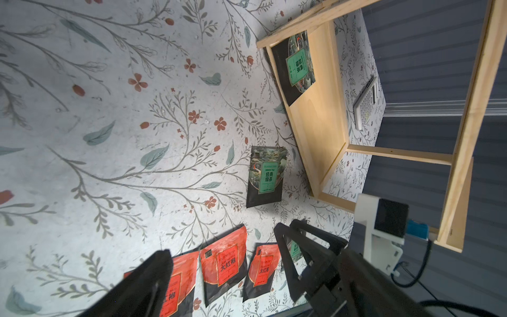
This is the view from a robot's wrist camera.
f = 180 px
- how much further forward from the fingertips to the bag seen at column 224, row 255
(A) 0.027 m
(B) 0.053 m
(C) 0.107 m
- (C)
- How far does the bag seen at column 224, row 255 sit to either side of the jaws?
(A) right 0.041 m
(B) left 0.041 m
- (B)
